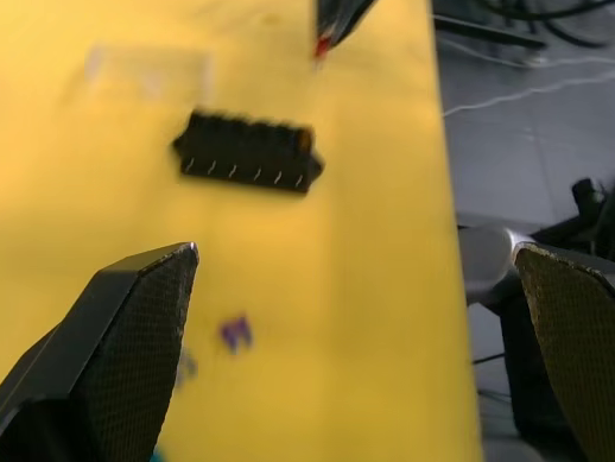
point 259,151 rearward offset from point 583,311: 0.23 meters
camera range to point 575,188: 0.67 meters
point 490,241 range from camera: 0.54 meters
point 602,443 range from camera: 0.07 meters
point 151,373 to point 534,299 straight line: 0.07 meters
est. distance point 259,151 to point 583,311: 0.25 meters
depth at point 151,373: 0.08 meters
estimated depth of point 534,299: 0.09 meters
